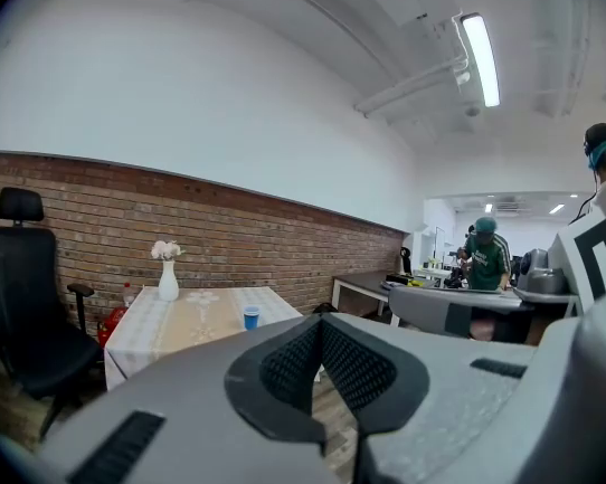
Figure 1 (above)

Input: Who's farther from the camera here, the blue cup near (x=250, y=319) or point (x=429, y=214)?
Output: Point (x=429, y=214).
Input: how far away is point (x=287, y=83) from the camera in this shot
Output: 1.14m.
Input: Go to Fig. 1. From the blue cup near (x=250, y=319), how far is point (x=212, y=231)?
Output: 0.77m.
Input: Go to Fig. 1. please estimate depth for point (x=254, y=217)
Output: 1.30m.
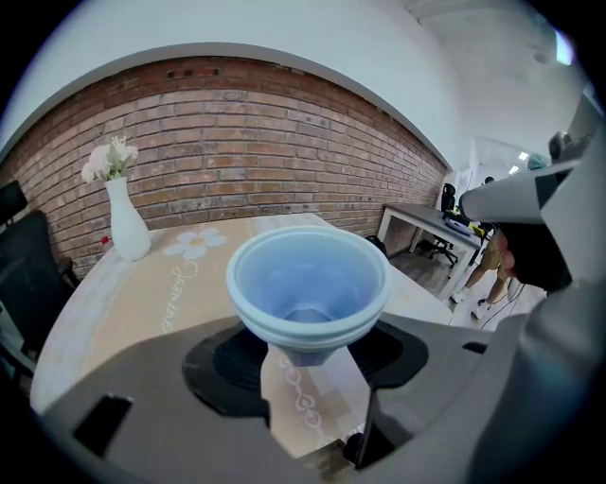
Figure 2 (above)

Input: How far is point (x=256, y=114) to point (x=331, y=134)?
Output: 0.41m.
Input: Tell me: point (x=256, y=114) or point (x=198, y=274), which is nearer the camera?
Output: Point (x=198, y=274).
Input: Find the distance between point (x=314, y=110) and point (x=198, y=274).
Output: 0.84m.
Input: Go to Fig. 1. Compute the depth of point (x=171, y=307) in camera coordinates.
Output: 0.68m.
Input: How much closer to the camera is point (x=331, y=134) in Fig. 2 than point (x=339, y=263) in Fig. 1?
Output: 1.20m.
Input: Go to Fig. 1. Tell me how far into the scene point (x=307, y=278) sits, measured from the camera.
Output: 1.65m.
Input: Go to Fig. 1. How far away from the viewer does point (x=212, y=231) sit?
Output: 1.14m.
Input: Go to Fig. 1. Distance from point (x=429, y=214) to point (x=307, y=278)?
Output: 2.75m.
